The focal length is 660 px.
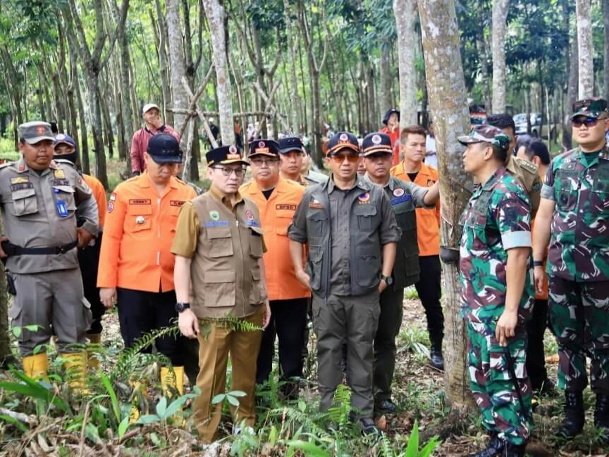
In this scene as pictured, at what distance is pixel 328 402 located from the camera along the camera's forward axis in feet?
14.4

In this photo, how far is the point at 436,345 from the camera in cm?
597

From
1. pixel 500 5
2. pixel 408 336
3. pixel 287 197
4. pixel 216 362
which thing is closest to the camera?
pixel 216 362

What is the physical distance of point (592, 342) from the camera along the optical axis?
167 inches

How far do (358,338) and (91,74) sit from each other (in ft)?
38.8

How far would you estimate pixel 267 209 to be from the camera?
4.99 m

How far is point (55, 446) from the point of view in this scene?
2.98 m

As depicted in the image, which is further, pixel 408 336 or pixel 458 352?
pixel 408 336

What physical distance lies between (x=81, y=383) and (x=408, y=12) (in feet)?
25.2

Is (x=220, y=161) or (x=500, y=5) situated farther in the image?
(x=500, y=5)

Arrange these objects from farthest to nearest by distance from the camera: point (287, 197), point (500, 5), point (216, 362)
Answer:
1. point (500, 5)
2. point (287, 197)
3. point (216, 362)

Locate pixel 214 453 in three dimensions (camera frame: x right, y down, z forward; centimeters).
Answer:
(-43, 107, 318)

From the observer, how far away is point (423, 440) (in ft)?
14.1

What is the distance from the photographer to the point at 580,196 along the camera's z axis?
4.24 metres

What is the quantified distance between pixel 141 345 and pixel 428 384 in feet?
8.78

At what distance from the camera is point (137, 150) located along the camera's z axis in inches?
369

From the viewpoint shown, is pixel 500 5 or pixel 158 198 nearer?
pixel 158 198

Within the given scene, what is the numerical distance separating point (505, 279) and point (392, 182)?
1.58m

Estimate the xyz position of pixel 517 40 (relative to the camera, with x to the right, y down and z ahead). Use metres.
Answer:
(7.97, -7.02, 24.58)

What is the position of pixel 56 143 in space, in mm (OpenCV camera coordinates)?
(-2186, -750, 5934)

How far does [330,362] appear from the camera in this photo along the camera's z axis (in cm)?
441

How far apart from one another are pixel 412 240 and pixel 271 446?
226 centimetres

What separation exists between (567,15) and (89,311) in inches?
928
